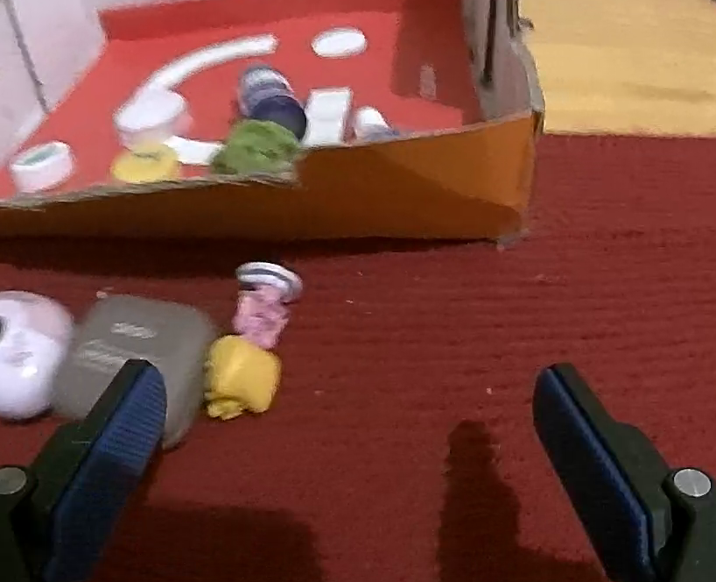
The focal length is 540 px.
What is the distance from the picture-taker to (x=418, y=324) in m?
0.173

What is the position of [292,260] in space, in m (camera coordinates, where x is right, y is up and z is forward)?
(-0.024, 0.011, 0.195)

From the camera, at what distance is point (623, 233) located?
0.189 m

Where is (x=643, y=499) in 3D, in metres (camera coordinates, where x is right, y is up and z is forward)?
(0.043, -0.033, 0.070)

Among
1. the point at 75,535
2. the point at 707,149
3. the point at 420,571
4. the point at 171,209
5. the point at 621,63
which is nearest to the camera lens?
the point at 75,535

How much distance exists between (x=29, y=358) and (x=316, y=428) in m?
0.092

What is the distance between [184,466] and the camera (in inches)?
5.77

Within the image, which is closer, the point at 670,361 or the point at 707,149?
the point at 670,361

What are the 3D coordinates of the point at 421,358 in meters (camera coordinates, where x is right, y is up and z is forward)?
(0.019, -0.021, 0.165)

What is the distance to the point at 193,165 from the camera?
231 millimetres

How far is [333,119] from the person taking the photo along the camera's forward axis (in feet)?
0.809

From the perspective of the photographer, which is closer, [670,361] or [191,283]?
[670,361]

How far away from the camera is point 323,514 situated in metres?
0.136

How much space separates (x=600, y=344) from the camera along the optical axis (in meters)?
0.161

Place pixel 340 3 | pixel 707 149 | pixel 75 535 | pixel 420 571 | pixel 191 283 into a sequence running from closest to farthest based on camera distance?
pixel 75 535 < pixel 420 571 < pixel 191 283 < pixel 707 149 < pixel 340 3

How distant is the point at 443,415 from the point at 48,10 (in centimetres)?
33.5

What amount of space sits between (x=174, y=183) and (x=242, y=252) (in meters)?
0.055

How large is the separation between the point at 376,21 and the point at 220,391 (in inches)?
10.33

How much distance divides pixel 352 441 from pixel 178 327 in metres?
0.061

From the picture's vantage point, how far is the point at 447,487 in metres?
0.138

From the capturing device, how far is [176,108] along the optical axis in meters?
0.247

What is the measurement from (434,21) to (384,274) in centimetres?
20.4

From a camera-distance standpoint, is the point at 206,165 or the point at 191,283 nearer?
the point at 191,283
